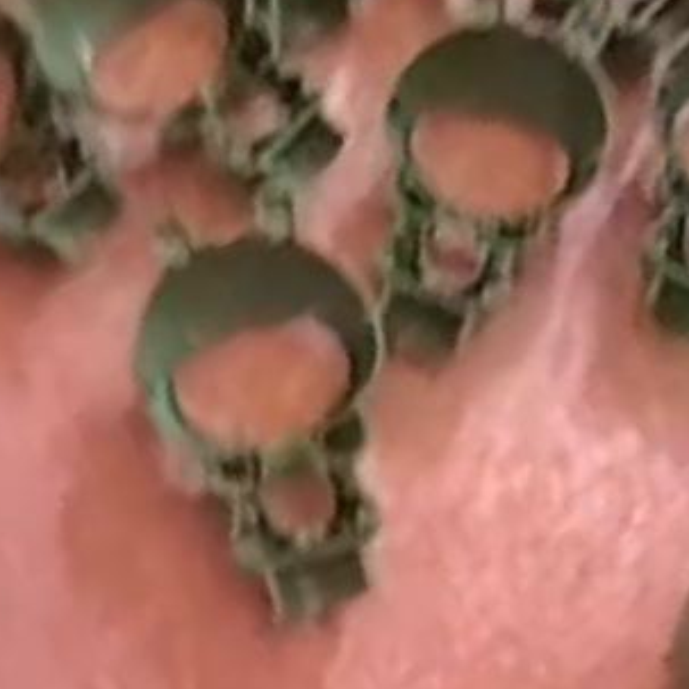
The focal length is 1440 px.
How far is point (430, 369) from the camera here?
37.9 centimetres

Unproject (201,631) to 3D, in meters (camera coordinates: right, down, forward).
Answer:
(-0.035, 0.070, 0.359)

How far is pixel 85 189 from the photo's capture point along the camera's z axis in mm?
383

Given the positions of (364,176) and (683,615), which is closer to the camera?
(683,615)

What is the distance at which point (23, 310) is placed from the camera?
0.389 metres

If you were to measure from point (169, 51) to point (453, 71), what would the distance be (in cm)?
8.6

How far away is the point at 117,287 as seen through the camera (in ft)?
1.290

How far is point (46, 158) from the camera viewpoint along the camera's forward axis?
1.285ft

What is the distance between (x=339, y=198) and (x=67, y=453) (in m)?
0.100

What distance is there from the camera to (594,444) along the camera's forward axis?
373 mm

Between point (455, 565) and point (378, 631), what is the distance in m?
0.025

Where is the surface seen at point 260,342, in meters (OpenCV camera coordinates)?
(-0.023, -0.001, 0.391)

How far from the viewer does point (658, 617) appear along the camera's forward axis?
0.356 meters

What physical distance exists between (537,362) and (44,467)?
0.430ft

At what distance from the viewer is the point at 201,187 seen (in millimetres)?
405

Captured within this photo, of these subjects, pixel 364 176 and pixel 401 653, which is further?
pixel 364 176

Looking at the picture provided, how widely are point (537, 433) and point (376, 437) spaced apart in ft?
0.138

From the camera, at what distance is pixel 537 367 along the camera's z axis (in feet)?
1.249

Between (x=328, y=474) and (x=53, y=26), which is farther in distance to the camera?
(x=53, y=26)

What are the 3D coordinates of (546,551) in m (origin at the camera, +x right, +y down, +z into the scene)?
(0.051, 0.052, 0.364)
